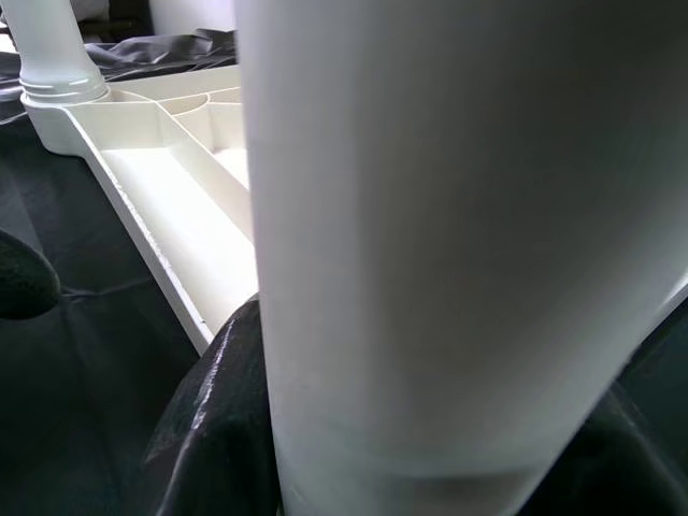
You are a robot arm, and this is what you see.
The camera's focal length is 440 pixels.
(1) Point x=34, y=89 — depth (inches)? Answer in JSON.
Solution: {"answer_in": 11.8}
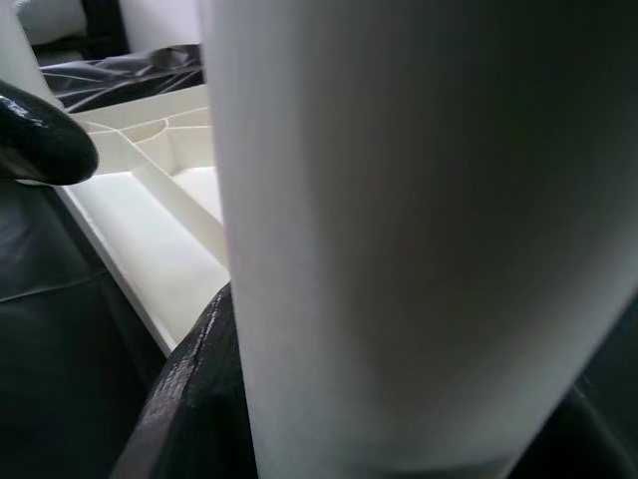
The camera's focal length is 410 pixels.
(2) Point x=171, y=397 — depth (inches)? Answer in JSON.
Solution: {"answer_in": 2.3}
